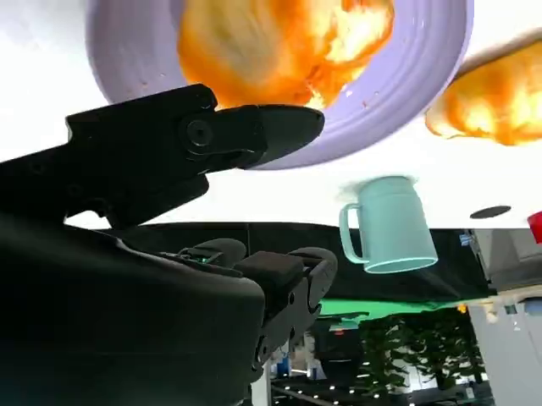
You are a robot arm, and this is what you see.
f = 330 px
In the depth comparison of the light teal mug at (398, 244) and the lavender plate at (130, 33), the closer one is the lavender plate.
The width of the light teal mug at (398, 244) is 9.3 centimetres.
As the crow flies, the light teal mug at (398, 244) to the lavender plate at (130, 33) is 29.5 centimetres.
